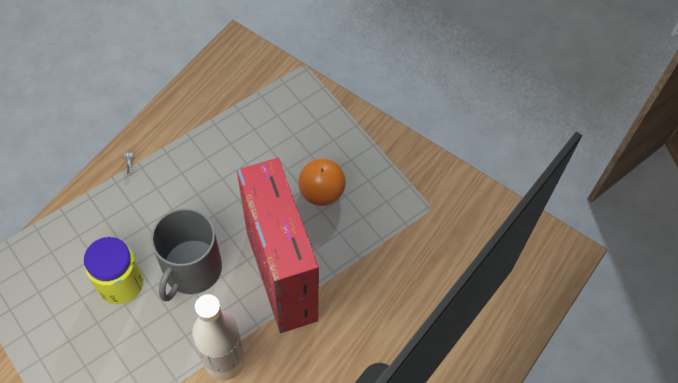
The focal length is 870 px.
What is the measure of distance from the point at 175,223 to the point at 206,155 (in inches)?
7.15

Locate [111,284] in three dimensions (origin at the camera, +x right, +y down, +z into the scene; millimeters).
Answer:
(-327, 134, 1240)

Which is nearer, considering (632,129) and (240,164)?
(240,164)

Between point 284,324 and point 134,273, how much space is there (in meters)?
0.233

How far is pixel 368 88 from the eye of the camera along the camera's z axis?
7.508 ft

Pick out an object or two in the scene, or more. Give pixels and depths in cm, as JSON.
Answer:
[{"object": "bottle", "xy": [217, 339], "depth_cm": 112.6}, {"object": "mug", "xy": [186, 246], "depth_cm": 135.8}, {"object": "jar", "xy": [113, 270], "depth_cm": 122.8}, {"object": "box", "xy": [280, 244], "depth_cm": 113.7}]

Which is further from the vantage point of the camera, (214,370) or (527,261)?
(527,261)

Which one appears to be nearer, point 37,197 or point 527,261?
point 527,261

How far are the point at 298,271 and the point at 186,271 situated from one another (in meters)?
0.210

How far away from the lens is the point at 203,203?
55.05 inches

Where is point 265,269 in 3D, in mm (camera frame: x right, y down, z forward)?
(-103, 109, 1208)

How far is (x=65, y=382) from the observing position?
125.6cm

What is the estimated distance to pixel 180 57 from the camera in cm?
232.2

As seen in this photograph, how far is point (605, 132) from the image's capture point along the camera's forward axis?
2242 mm

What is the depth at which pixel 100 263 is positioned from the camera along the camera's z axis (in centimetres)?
123.3

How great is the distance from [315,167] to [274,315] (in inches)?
9.42

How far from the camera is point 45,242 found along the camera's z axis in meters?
1.359

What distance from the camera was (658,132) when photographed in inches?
80.57
